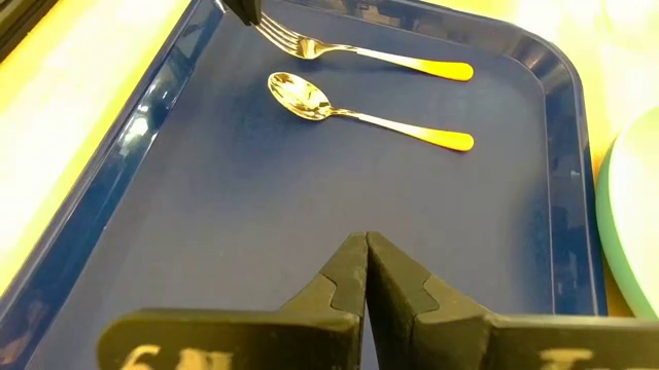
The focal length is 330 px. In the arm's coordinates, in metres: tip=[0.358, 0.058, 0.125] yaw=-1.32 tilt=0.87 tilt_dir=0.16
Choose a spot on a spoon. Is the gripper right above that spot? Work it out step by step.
Spoon: pixel (387, 123)
Going straight down, the gripper lands at: (328, 309)
Offset right in the image ≈ 0.046 m
Offset up in the image ≈ 0.143 m
Image right, in the arm's axes = (cos(yaw), sin(yaw)) = (cos(-1.32), sin(-1.32)) = (0.248, -0.969)
Image up, in the arm's axes = (-sin(yaw), cos(yaw)) = (0.969, 0.248)
Move = offset right × image right + offset up × image up = 0.046 × (0.248, -0.969) + 0.143 × (0.969, 0.248) = (0.150, -0.009) m
Target = tip + move = (0.358, 0.058) + (0.150, -0.009) = (0.508, 0.049) m
Distance to move = √(0.150² + (-0.009)²) = 0.150 m
Lined up (within 0.02 m)? 0.150 ≥ 0.02, so no
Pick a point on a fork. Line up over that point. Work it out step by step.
Fork: pixel (360, 51)
Going straight down, the gripper lands at: (328, 309)
Offset right in the image ≈ 0.025 m
Offset up in the image ≈ 0.220 m
Image right, in the arm's axes = (cos(yaw), sin(yaw)) = (cos(-1.32), sin(-1.32)) = (0.248, -0.969)
Image up, in the arm's axes = (-sin(yaw), cos(yaw)) = (0.969, 0.248)
Move = offset right × image right + offset up × image up = 0.025 × (0.248, -0.969) + 0.220 × (0.969, 0.248) = (0.219, 0.030) m
Target = tip + move = (0.358, 0.058) + (0.219, 0.030) = (0.577, 0.088) m
Distance to move = √(0.219² + 0.030²) = 0.221 m
Lined up already (within 0.02 m)? 0.221 ≥ 0.02, so no
